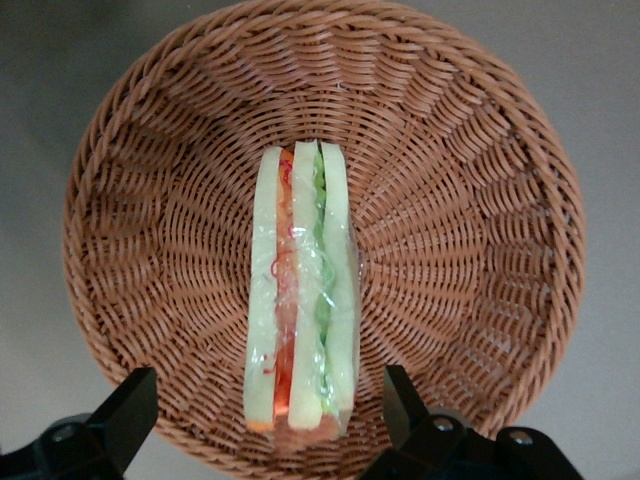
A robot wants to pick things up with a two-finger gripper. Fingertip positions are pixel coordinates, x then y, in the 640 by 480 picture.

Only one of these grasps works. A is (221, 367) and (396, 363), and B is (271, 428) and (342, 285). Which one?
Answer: A

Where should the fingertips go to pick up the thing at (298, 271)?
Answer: [[230, 337], [381, 310]]

